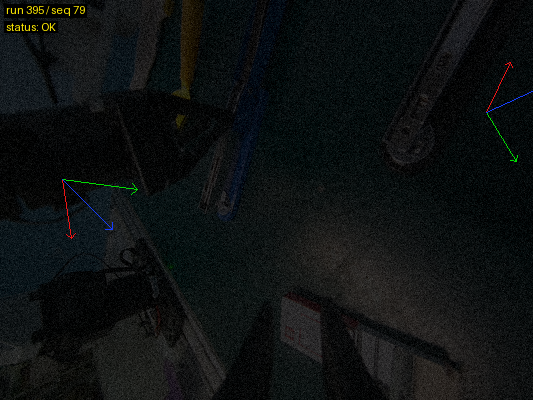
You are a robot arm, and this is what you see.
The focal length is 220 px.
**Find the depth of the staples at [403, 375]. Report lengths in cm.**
15.6 cm

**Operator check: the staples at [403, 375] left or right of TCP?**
right

